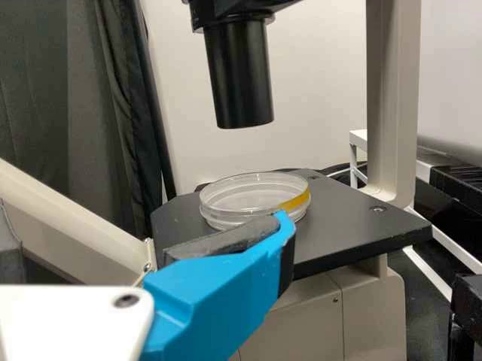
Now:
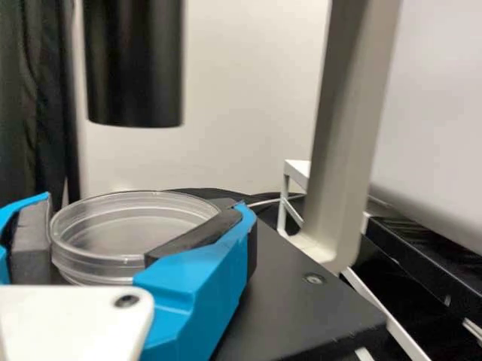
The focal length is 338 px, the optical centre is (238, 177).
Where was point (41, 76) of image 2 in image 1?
[131, 97]
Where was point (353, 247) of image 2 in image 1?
[410, 187]
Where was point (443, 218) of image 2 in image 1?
out of view
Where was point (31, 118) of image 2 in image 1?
[129, 134]
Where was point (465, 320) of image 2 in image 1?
out of view
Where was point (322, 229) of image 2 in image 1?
[383, 178]
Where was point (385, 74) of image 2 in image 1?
[415, 54]
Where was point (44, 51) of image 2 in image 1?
[131, 76]
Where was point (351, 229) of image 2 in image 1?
[406, 174]
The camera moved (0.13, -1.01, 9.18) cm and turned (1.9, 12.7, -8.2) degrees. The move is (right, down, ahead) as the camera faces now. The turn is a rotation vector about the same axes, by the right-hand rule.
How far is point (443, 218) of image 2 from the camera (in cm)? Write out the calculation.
Match in image 1: out of view, so can't triangulate
Depth ~ 26.1 cm
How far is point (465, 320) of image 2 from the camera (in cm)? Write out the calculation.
Match in image 1: out of view, so can't triangulate
Depth ~ 21.4 cm
